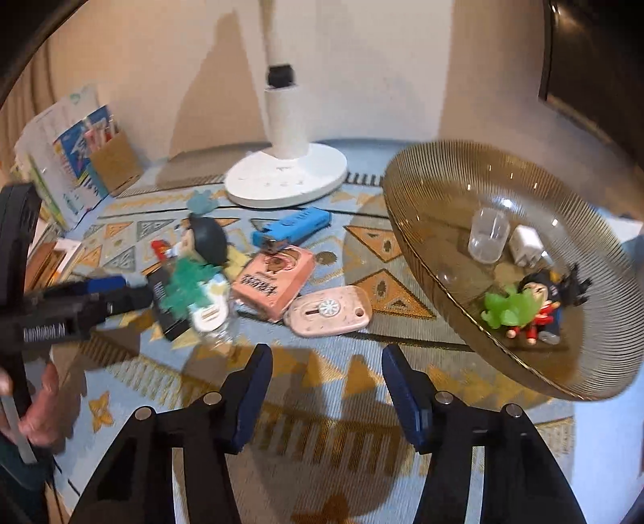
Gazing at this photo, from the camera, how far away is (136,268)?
8.61 inches

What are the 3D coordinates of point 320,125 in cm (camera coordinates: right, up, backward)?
(-0.7, 24.0, -32.1)

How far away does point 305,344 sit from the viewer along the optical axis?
0.162 m

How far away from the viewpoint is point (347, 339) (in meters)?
0.163

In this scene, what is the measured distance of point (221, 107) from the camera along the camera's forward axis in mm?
309

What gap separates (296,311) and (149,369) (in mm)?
129

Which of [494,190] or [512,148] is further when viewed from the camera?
[512,148]

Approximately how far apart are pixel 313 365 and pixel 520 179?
0.892 ft

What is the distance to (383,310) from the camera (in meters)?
0.174

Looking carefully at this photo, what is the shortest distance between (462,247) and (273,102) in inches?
10.45

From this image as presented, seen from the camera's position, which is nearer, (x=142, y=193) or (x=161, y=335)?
(x=161, y=335)

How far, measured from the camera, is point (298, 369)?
0.497 ft

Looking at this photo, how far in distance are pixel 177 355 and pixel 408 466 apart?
0.576 ft

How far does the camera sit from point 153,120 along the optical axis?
0.323 m

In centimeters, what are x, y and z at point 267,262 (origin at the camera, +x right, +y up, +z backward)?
(-4.3, 1.6, -18.2)

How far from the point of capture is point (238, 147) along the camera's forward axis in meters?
0.367

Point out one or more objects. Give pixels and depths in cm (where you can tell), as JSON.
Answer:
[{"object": "pink flat case", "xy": [328, 310], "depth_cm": 16.4}, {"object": "black-haired doll", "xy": [207, 238], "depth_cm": 17.1}, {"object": "cardboard pen holder", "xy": [115, 163]}, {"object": "amber glass bowl", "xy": [423, 226]}, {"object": "blue stapler", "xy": [292, 228], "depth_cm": 19.2}, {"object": "clear cup", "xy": [487, 236]}]
